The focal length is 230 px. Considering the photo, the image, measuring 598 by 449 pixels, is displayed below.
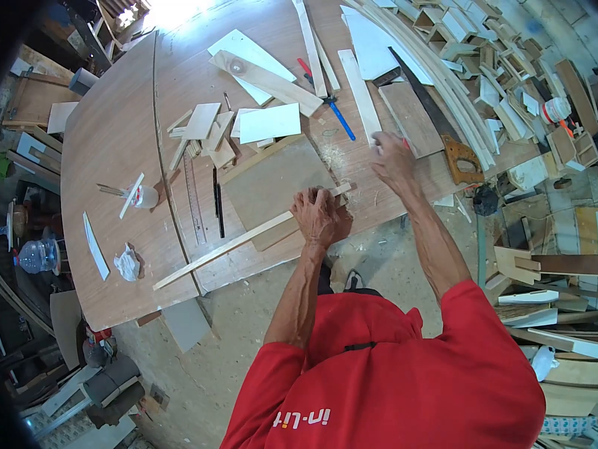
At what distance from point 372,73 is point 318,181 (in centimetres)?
34.6

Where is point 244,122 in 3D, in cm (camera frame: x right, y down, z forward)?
(-14.5, -26.2, 54.6)

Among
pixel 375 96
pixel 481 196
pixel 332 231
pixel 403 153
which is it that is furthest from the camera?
pixel 481 196

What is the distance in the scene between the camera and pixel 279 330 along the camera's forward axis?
1.169ft

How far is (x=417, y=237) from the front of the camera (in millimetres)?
369

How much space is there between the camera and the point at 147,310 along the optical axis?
0.593 metres

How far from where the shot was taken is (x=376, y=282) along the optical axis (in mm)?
1270

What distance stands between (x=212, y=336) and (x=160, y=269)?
100.4 centimetres

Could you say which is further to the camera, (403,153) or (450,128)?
(450,128)

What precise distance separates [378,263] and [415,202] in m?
0.976

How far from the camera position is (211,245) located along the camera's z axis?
1.858 ft

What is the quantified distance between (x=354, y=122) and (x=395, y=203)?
22.9 centimetres

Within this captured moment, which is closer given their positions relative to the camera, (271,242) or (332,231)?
(332,231)

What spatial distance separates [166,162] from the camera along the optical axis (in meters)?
0.601

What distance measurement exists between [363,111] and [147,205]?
0.635 metres

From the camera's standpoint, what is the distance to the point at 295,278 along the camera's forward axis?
1.423 ft

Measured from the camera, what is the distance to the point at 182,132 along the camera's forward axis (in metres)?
0.566

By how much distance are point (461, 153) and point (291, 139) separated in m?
0.446

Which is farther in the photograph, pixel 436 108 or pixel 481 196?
pixel 481 196

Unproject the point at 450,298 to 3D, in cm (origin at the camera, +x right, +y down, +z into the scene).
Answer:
(23.7, 11.6, 29.1)

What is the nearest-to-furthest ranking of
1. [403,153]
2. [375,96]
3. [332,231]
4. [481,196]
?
[403,153] → [332,231] → [375,96] → [481,196]

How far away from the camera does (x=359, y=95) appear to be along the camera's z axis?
52.5 cm

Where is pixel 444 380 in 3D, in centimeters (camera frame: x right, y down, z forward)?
(15.3, 16.9, 16.8)
